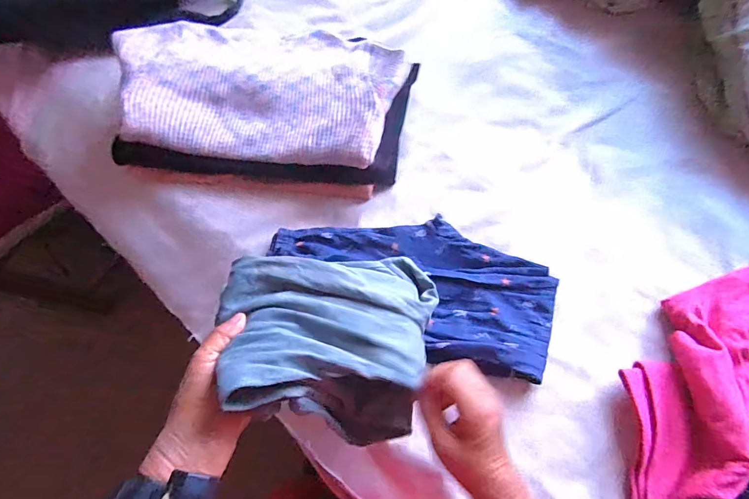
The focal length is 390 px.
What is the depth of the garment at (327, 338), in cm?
39.3
